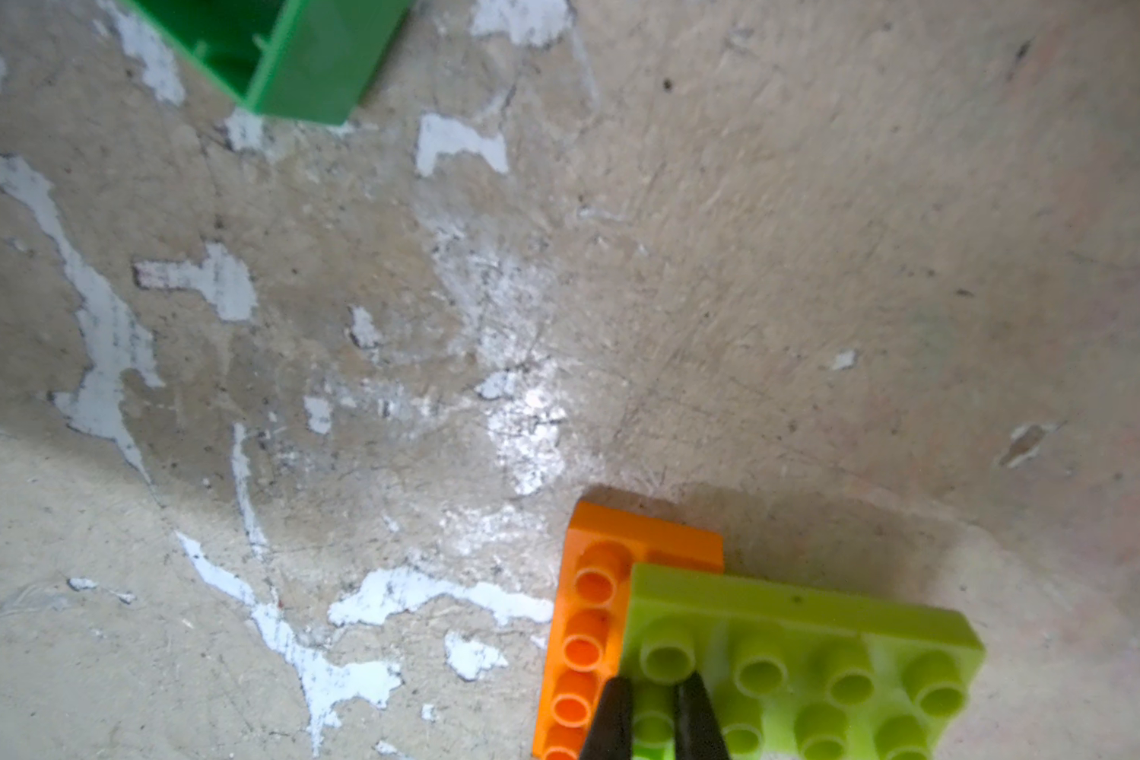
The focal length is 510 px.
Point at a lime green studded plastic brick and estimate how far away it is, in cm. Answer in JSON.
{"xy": [835, 675], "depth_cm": 9.1}
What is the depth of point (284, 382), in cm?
10.3
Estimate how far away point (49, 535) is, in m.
0.124
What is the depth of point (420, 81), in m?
0.082
